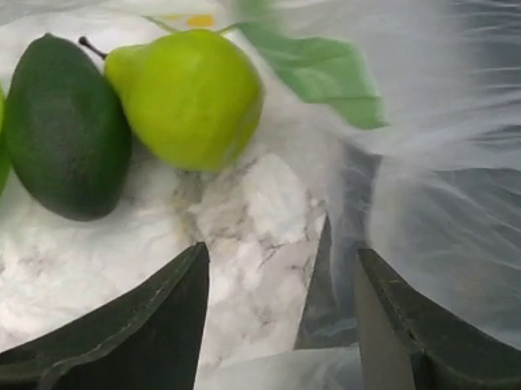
Operator: When the lime-green fruit at (190, 92) is pulled away from the green fruit at (67, 139), which side of the lime-green fruit at (190, 92) goes last, left or right?
Robot: left
Operator: After a left-right flip of the image, is the lime-green fruit at (190, 92) to the left or right of the green fruit at (67, 139)?
Robot: left
